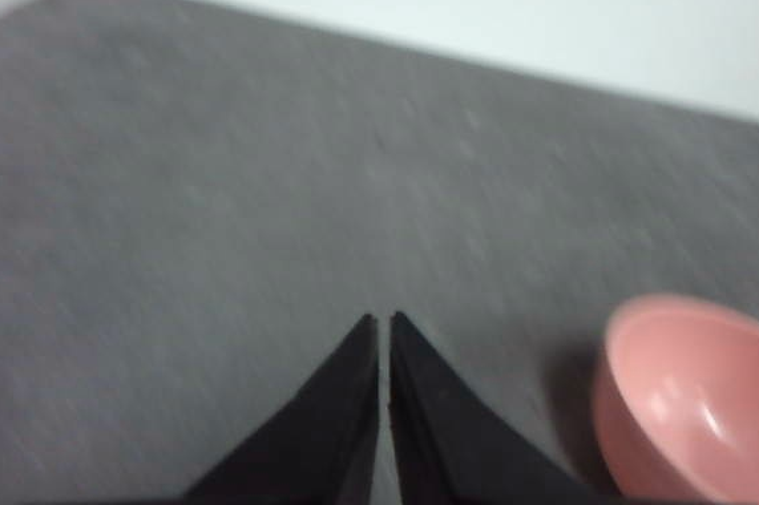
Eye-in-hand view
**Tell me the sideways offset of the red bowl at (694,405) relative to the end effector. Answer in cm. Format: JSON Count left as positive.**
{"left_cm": -14.5}

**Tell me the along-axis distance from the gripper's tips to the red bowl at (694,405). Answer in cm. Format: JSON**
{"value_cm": 12.7}

